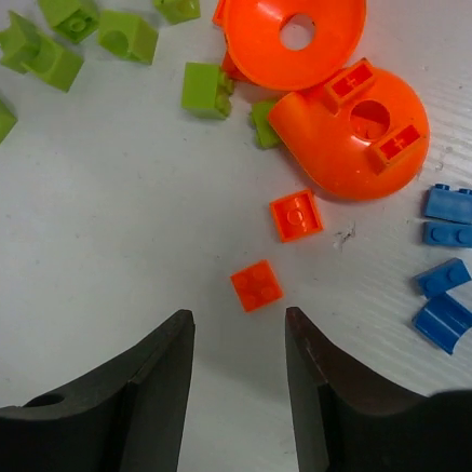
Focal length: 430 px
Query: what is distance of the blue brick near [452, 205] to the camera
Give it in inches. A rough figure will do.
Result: 6
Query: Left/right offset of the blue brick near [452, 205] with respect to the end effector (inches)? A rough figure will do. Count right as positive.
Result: 3
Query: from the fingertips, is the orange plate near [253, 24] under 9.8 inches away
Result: Yep.
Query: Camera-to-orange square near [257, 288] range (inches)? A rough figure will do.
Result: 7
